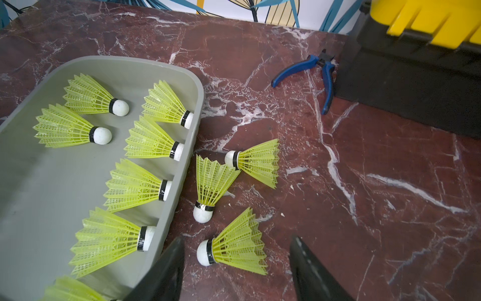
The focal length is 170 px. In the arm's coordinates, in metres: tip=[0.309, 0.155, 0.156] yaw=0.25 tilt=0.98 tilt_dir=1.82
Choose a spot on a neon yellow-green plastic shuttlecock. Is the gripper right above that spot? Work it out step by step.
Neon yellow-green plastic shuttlecock: at (234, 249)
Going straight down, the gripper lands at: (236, 247)
Error right in the image: about -0.002 m
Error up in the image: about -0.001 m
Image right, in the arm's axes = (cos(yaw), sin(yaw)) = (cos(0.25), sin(0.25)) = (0.969, 0.247)
Image up, in the arm's axes = (-sin(yaw), cos(yaw)) = (-0.247, 0.969)
Move = error right * image right + error up * image up = -0.002 * (0.969, 0.247) + (-0.001) * (-0.247, 0.969) = (-0.002, -0.001) m
Goal = tip + move = (0.309, 0.155) + (-0.002, -0.001) = (0.307, 0.154) m
Length of the move = sqrt((-0.002)^2 + (-0.001)^2) = 0.002 m
Lined up (within 0.02 m)? 0.002 < 0.02, so yes
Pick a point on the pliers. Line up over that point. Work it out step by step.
Pliers: at (314, 61)
Going straight down, the gripper lands at: (236, 247)
Error right in the image: about 0.153 m
Error up in the image: about 0.304 m
Image right, in the arm's axes = (cos(yaw), sin(yaw)) = (cos(0.25), sin(0.25)) = (0.969, 0.247)
Image up, in the arm's axes = (-sin(yaw), cos(yaw)) = (-0.247, 0.969)
Move = error right * image right + error up * image up = 0.153 * (0.969, 0.247) + 0.304 * (-0.247, 0.969) = (0.073, 0.332) m
Goal = tip + move = (0.309, 0.155) + (0.073, 0.332) = (0.382, 0.487) m
Length of the move = sqrt(0.073^2 + 0.332^2) = 0.340 m
Already lined up (within 0.02 m)? 0.340 >= 0.02, so no
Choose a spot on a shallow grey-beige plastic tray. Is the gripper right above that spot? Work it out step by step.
Shallow grey-beige plastic tray: at (52, 182)
Going straight down, the gripper lands at: (236, 247)
Error right in the image: about -0.280 m
Error up in the image: about 0.080 m
Image right, in the arm's axes = (cos(yaw), sin(yaw)) = (cos(0.25), sin(0.25)) = (0.969, 0.247)
Image up, in the arm's axes = (-sin(yaw), cos(yaw)) = (-0.247, 0.969)
Move = error right * image right + error up * image up = -0.280 * (0.969, 0.247) + 0.080 * (-0.247, 0.969) = (-0.291, 0.008) m
Goal = tip + move = (0.309, 0.155) + (-0.291, 0.008) = (0.018, 0.163) m
Length of the move = sqrt((-0.291)^2 + 0.008^2) = 0.291 m
Lined up (within 0.02 m)? 0.291 >= 0.02, so no
